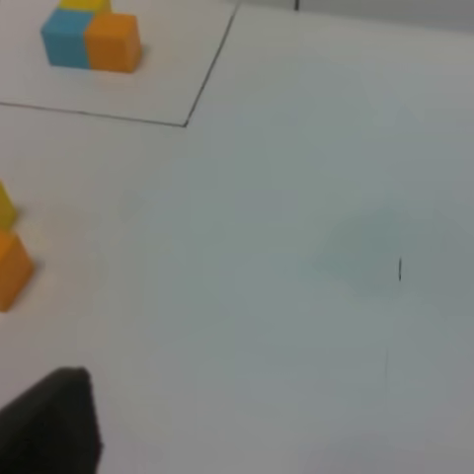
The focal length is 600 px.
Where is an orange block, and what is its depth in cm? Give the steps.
Position in the image: (7, 266)
Edges: (7, 232), (7, 309)
Apparent size = 309 - 232 = 77 px
True size ≈ 5.3 cm
Distance = focal length · true size / apparent size = 600 · 5.3 / 77 = 41.3 cm
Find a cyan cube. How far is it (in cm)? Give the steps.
Position in the image: (64, 29)
Edges: (43, 36), (84, 39)
Apparent size = √((84 - 43)² + (39 - 36)²) = 41 px
True size ≈ 4.0 cm
Distance = focal length · true size / apparent size = 600 · 4.0 / 41 = 58.5 cm
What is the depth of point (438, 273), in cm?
46.1
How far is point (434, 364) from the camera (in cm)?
41.0
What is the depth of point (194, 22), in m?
0.678
